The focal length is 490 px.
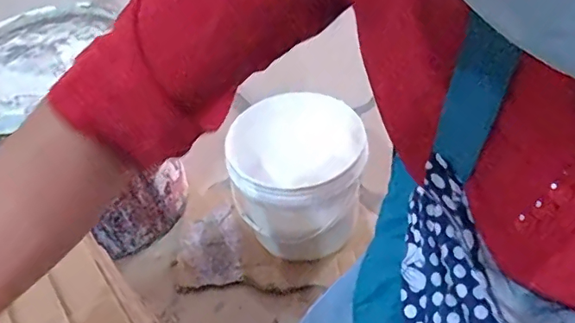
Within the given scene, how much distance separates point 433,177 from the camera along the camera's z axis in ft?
1.030

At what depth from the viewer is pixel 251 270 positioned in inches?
32.19

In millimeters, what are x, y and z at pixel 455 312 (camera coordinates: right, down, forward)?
(157, 141, 462)

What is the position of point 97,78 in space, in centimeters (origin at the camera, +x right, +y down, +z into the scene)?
(-11.9, -5.2, 31.1)

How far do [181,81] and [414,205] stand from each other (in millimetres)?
300

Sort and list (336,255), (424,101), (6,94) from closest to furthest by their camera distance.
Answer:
(424,101), (6,94), (336,255)

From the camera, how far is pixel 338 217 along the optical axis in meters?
0.752

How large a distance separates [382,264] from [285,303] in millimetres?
300

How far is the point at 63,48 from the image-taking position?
75.6cm

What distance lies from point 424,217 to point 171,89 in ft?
0.987

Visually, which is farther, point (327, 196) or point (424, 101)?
point (327, 196)

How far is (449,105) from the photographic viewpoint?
26.6 centimetres

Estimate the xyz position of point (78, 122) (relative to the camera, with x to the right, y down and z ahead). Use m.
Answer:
(-0.133, -0.025, 0.315)

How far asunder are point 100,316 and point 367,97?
2.636 ft

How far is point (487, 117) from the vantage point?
25.3 cm

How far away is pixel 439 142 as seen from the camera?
11.34 inches

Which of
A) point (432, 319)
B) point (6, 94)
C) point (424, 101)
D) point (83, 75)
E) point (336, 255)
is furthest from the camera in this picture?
point (336, 255)

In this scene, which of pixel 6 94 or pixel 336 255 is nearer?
pixel 6 94

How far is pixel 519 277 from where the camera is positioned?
0.959 ft

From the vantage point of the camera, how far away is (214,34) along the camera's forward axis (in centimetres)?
30.7

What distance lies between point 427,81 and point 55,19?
2.366ft

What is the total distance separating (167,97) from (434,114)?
0.168 metres
